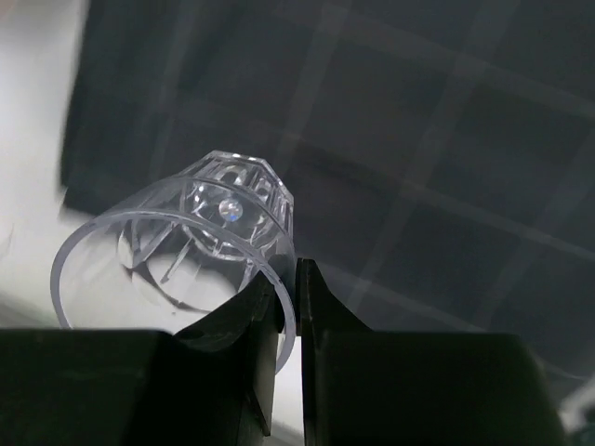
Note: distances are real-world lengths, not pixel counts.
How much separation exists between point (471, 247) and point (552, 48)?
0.140 m

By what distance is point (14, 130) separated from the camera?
31.9 centimetres

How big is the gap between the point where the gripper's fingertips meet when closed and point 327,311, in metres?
0.059

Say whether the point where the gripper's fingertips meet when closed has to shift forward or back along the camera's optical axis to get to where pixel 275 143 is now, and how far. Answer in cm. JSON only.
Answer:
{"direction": "forward", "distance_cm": 12.5}

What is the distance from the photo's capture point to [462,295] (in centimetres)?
28.8

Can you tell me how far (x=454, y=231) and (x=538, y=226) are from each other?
0.191 ft

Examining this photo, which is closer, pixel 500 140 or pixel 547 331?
pixel 500 140

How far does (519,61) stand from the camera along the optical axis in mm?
230

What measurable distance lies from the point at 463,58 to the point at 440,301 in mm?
180

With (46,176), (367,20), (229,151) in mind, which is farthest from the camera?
(46,176)

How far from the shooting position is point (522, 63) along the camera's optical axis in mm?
231

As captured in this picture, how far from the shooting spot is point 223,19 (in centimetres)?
25.2

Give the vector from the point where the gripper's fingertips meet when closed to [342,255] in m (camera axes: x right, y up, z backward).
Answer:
(0.035, -0.009, -0.144)

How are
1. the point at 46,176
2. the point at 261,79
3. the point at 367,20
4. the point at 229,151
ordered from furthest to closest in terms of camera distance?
the point at 46,176 > the point at 229,151 > the point at 261,79 > the point at 367,20

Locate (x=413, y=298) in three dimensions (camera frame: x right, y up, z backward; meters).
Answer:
(0.087, -0.064, -0.296)

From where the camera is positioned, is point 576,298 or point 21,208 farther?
point 21,208

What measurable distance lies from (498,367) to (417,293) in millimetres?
275

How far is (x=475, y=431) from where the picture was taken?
29 mm

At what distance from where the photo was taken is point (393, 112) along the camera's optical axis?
0.254 metres

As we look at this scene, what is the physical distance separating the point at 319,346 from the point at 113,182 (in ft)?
1.055

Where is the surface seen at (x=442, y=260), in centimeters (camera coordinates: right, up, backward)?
(10.5, -3.1, -28.1)

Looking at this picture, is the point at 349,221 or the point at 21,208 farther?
the point at 21,208

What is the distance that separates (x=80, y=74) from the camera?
28.0cm

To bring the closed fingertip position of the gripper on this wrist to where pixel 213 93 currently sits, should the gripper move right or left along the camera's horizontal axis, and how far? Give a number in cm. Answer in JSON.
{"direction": "left", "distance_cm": 6.3}

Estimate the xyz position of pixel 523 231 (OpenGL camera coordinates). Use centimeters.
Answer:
(15.9, -0.8, -26.3)

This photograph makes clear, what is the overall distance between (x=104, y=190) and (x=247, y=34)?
0.177 meters

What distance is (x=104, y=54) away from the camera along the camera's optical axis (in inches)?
10.66
